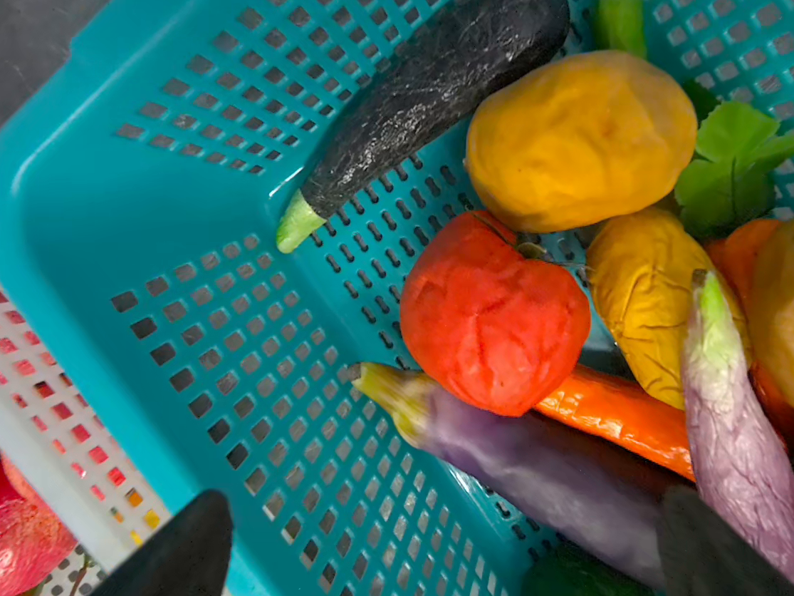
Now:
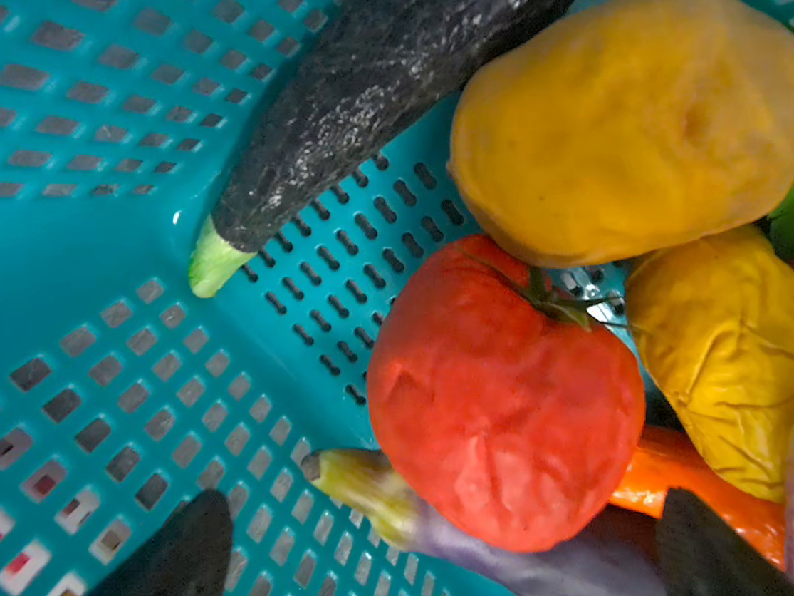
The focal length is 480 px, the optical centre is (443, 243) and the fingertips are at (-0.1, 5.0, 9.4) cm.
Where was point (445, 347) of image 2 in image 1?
[455, 262]
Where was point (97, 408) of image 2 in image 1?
[196, 319]
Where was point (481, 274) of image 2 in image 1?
[481, 227]
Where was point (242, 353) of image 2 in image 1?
[307, 295]
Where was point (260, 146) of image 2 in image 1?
[342, 141]
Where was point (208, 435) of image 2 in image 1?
[265, 358]
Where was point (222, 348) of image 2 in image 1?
[293, 290]
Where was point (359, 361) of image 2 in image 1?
[390, 312]
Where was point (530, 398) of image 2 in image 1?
[507, 293]
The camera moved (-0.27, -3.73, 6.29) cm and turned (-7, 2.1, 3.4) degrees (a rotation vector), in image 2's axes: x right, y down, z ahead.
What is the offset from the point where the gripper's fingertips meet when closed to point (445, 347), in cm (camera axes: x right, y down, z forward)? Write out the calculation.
Same point in image 1: (455, 262)
Lens distortion: small
Corrected for the turn = (455, 262) rotated by (7, -2.1, -3.4) degrees = (437, 203)
Disparity in y = 203 - 347 = -144 px
Pixels from centre = 203 - 243 = -40 px
Depth = (focal length × move down - pixels from centre × move ahead) / disparity = (480 × (-3.73) - (-40) × 6.29) / (-144) = (-1790.4 - (-251.6)) / (-144) = -1538.8 / (-144) = 10.7 cm
Right of the camera = (x - centre x) × depth / focal length = (445 - 443) × 10.7 / 480 = 0.0 cm
Down from the camera = (y - centre y) × depth / focal length = (347 - 243) × 10.7 / 480 = 2.3 cm
Offset = (right, down, depth) - fingertips = (0.0, 2.3, 10.7) - (-0.1, 5.0, 9.4) = (0.1, -2.7, 1.3) cm
Between the fingers? no
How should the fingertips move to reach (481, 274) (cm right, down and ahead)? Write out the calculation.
Same point in image 1: (481, 227)
Lens distortion: small
Corrected for the turn = (481, 227) rotated by (7, -2.1, -3.4) degrees = (461, 166)
Disparity in y = 166 - 274 = -108 px
Pixels from centre = 166 - 243 = -77 px
Depth = (focal length × move down - pixels from centre × move ahead) / disparity = (480 × (-3.73) - (-77) × 6.29) / (-108) = (-1790.4 - (-484.33)) / (-108) = -1306.07 / (-108) = 12.1 cm
Right of the camera = (x - centre x) × depth / focal length = (481 - 443) × 12.1 / 480 = 1.0 cm
Down from the camera = (y - centre y) × depth / focal length = (274 - 243) × 12.1 / 480 = 0.8 cm
Offset = (right, down, depth) - fingertips = (1.0, 0.8, 12.1) - (-0.1, 5.0, 9.4) = (1.1, -4.2, 2.7) cm
Between the fingers? no
